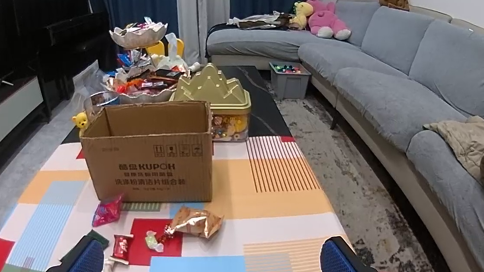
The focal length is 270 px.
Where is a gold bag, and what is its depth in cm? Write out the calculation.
Position in the image: (197, 221)
Opposite edges: (173, 217), (220, 227)
Apparent size = √((220 - 173)² + (227 - 217)²) = 48 px
Real size ≈ 8.1 cm
Distance from the camera = focal length · real size / apparent size = 270 · 8.1 / 48 = 45.6 cm
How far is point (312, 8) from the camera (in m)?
2.273
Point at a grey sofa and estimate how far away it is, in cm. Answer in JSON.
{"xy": [424, 86], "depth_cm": 116.2}
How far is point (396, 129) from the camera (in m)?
0.832
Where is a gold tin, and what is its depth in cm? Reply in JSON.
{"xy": [213, 88], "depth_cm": 62.8}
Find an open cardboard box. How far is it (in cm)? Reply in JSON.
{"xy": [150, 157], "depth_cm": 44.7}
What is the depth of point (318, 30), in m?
2.090
